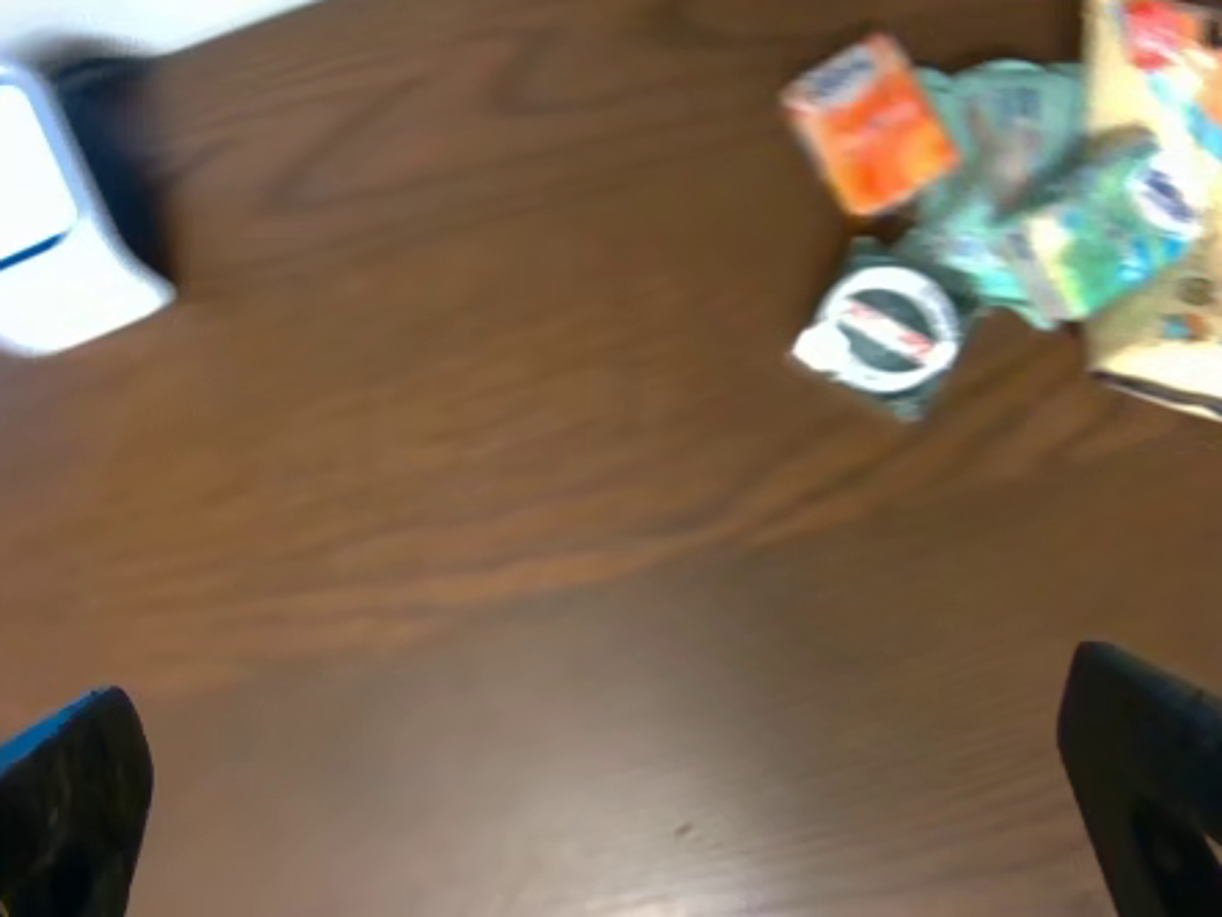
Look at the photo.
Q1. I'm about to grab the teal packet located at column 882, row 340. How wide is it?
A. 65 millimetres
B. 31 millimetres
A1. A

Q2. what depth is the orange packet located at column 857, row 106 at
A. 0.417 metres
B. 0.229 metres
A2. A

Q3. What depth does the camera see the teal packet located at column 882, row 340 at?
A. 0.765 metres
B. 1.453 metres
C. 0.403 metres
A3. C

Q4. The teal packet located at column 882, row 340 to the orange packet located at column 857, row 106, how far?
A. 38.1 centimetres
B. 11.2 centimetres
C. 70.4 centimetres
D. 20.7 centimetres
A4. B

